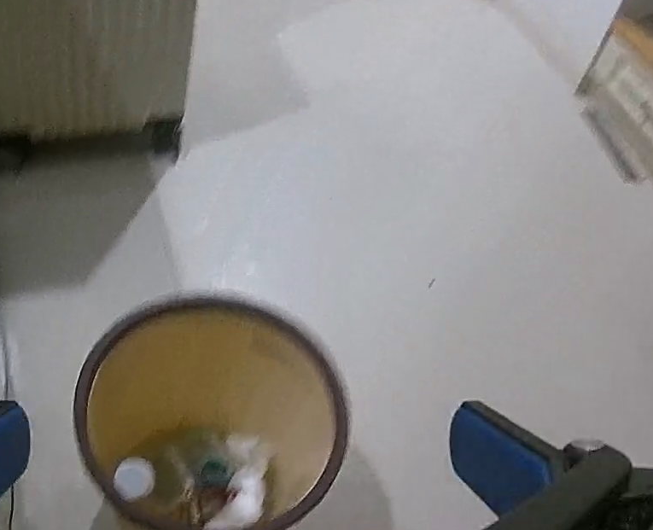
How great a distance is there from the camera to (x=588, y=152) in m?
1.45

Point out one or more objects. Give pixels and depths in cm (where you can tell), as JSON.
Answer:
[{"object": "yellow trash bin", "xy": [105, 405]}, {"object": "white-capped bottle", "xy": [135, 480], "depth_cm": 50.3}]

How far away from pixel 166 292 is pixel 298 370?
1.174 feet

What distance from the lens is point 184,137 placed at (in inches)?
44.95

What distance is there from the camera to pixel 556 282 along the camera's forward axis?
44.84 inches

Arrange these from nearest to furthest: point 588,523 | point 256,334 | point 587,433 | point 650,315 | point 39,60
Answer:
point 588,523
point 256,334
point 39,60
point 587,433
point 650,315

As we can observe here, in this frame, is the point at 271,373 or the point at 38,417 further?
the point at 38,417

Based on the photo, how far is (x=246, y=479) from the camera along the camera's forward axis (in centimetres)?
71.0

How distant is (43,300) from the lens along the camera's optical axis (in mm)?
859

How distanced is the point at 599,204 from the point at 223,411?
980mm

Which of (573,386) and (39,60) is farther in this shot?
(573,386)

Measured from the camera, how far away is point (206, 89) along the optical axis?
125.1 centimetres

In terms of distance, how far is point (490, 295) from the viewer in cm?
107.7

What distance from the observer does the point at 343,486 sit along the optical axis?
2.640ft

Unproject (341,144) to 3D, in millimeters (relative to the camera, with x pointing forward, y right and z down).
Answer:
(1232, 31, -234)

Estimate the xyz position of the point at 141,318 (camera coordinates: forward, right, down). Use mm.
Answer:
(589, -175, 52)

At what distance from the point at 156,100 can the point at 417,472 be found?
71.1 centimetres

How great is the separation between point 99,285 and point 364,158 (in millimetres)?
572
